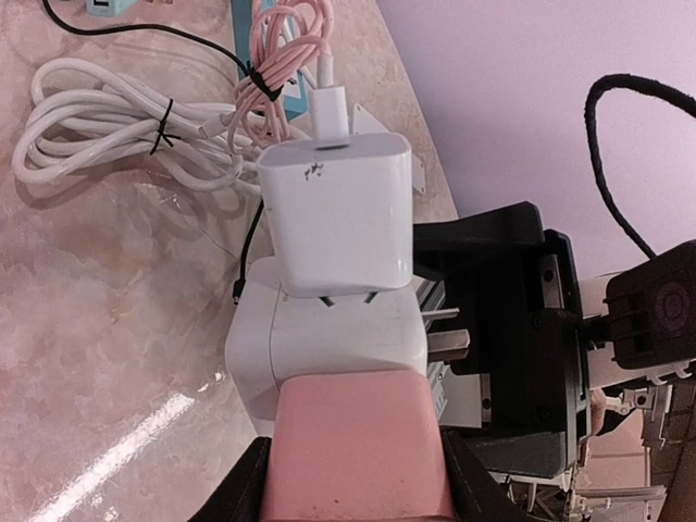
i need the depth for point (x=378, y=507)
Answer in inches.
2.5 in

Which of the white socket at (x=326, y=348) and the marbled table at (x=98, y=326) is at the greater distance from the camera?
The marbled table

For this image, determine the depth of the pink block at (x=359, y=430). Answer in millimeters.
81 mm

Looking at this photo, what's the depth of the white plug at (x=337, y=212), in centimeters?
10.1 cm

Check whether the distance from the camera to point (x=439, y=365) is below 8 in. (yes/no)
No

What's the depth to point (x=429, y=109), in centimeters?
66.9 cm

